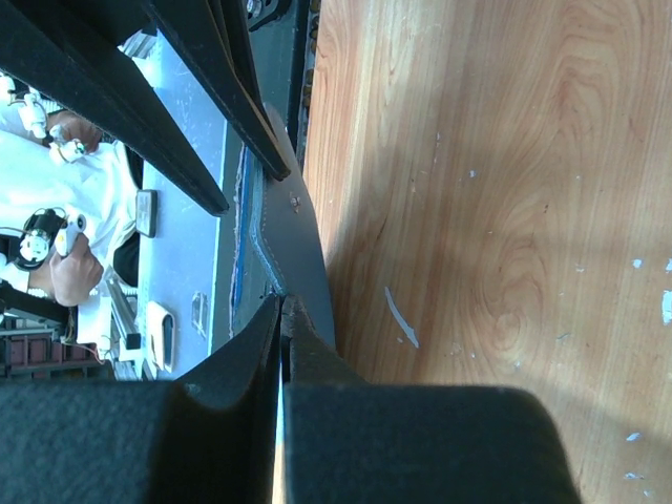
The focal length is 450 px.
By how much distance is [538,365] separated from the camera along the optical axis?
15.6 centimetres

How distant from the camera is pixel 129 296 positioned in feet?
3.204

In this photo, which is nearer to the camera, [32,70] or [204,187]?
[32,70]

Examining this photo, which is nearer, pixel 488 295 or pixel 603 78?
pixel 603 78

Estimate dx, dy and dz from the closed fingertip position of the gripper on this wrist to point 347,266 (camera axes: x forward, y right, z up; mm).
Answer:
(103, 23, 11)

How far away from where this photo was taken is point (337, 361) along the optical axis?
9.1 centimetres

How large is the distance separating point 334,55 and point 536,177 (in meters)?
0.157

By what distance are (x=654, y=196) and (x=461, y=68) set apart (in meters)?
0.090

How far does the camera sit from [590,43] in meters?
0.143

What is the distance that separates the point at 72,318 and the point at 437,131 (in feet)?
3.694

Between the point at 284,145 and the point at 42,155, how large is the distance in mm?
1167

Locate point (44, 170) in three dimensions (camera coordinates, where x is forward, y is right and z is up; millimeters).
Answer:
(1070, -728, 204)

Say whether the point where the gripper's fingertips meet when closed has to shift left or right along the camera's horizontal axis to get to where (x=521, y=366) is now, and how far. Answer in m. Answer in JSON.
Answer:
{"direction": "right", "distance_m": 0.081}

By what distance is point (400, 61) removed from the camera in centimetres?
21.7

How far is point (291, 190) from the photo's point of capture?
0.167 metres

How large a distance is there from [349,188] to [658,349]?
0.160m

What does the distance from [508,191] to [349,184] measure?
0.102 meters

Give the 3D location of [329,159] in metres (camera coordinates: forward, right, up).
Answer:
(0.269, -0.005, 0.055)

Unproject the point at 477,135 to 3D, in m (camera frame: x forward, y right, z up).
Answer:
(0.179, 0.054, 0.045)

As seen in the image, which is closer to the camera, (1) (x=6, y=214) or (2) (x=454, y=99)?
(2) (x=454, y=99)

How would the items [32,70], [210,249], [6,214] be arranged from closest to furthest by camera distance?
[32,70] < [210,249] < [6,214]

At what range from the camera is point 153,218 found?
0.684 m

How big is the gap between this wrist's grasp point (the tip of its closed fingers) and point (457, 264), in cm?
7.7

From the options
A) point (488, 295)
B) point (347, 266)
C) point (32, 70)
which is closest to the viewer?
point (32, 70)

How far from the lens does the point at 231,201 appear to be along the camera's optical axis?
396 mm

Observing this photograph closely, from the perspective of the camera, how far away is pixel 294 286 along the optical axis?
0.150m

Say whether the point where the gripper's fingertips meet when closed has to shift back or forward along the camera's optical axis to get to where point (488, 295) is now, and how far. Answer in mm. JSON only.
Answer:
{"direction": "forward", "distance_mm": 24}
